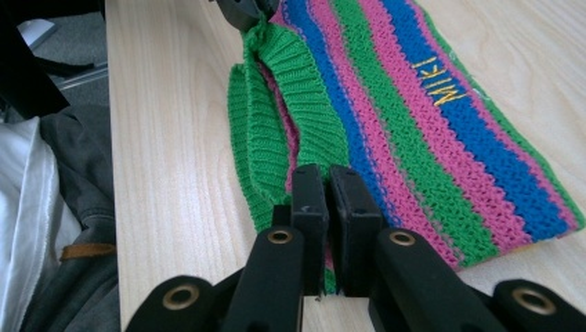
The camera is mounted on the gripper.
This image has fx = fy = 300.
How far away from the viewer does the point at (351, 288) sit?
Approximately 0.075 metres.
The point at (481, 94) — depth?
Approximately 0.133 metres.
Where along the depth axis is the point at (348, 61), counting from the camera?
Looks like 0.166 metres.
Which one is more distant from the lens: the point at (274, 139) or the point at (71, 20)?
The point at (71, 20) is more distant.
